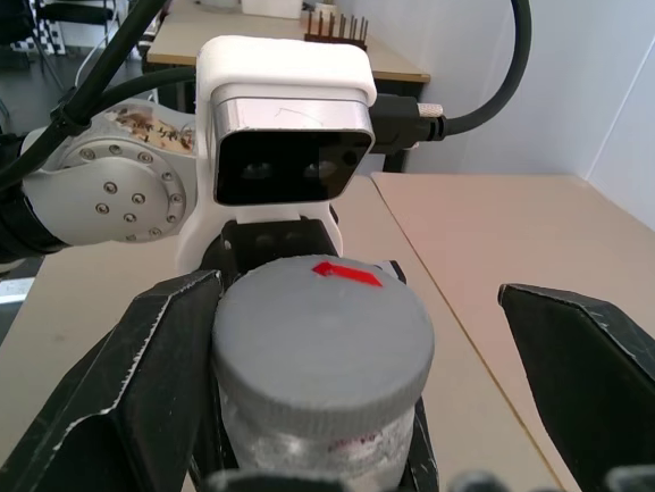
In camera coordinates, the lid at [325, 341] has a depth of 9 cm.
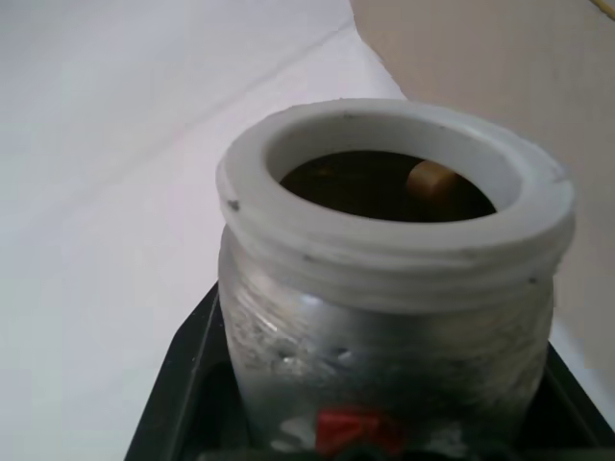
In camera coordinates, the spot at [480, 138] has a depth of 6 cm.
